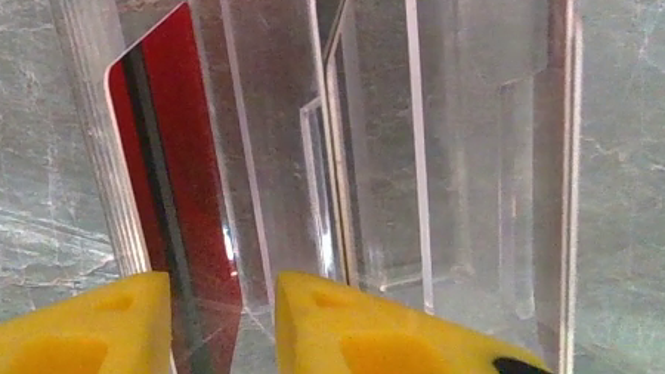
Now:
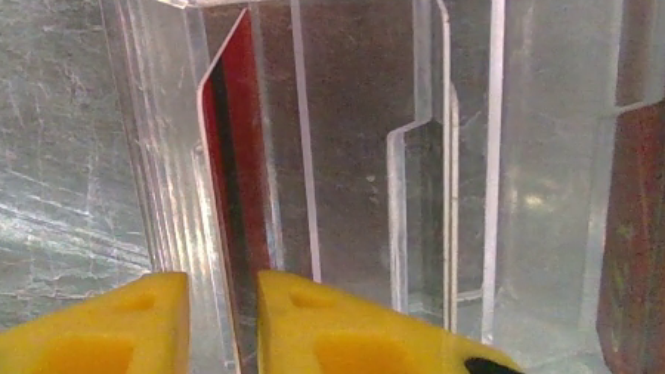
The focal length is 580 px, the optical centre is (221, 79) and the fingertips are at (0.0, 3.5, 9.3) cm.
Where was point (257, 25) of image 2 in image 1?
[197, 18]
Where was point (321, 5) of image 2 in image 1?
out of view
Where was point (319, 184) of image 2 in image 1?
[258, 166]
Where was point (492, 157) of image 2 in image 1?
[418, 133]
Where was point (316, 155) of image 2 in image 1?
[253, 139]
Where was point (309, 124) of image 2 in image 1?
[245, 109]
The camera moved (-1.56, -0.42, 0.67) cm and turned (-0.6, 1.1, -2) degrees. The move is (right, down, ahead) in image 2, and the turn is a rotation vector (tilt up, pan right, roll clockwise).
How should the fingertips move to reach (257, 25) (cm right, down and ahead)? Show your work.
In image 1: (197, 18)
Lens distortion: small
Without the rotation = (197, 18) rotated by (0.6, -1.1, 2) degrees = (188, 11)
Shift in x = 188 - 257 = -69 px
Pixels from centre = 188 - 221 = -33 px
Depth = (focal length × move right - pixels from centre × move ahead) / shift = (580 × (-1.56) - (-33) × 0.67) / (-69) = (-904.8 - (-22.11)) / (-69) = -882.69 / (-69) = 12.8 cm
Right of the camera = (x - centre x) × depth / focal length = (257 - 221) × 12.8 / 580 = 0.8 cm
Down from the camera = (y - centre y) × depth / focal length = (25 - 79) × 12.8 / 580 = -1.2 cm
From the fingertips = (right, down, depth) - fingertips = (0.8, -1.2, 12.8) - (0.0, 3.5, 9.3) = (0.8, -4.7, 3.5) cm
Between the fingers? no
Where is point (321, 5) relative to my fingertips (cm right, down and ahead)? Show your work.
In image 1: out of view, so can't triangulate
Depth ≈ 12.6 cm
Right of the camera = (x - centre x) × depth / focal length = (321 - 221) × 12.6 / 580 = 2.2 cm
Down from the camera = (y - centre y) × depth / focal length = (5 - 79) × 12.6 / 580 = -1.6 cm
From the fingertips = (right, down, depth) - fingertips = (2.2, -1.6, 12.6) - (0.0, 3.5, 9.3) = (2.2, -5.1, 3.3) cm
Between the fingers? no
